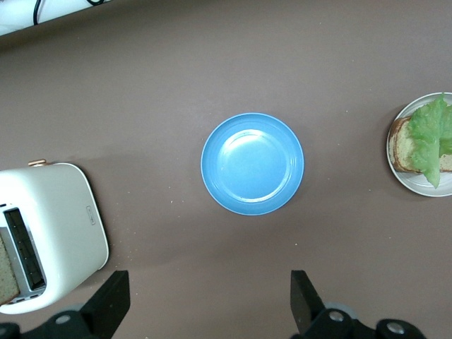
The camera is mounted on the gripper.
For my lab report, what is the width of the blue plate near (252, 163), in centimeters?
20.1 cm wide.
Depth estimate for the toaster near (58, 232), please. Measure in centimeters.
Roughly 42.5 cm from the viewpoint.
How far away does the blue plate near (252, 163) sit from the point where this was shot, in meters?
It's 0.542 m away.
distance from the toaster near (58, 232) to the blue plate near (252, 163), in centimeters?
Around 35.3 cm, point to point.
